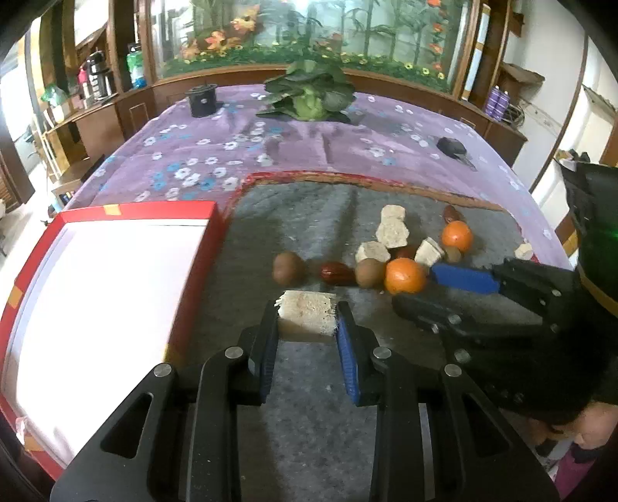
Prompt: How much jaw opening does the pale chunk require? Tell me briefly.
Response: Looks like 2.6 cm.

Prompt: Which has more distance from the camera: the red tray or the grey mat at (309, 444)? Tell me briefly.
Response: The red tray.

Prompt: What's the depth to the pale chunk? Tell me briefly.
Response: 10.5 cm from the camera.

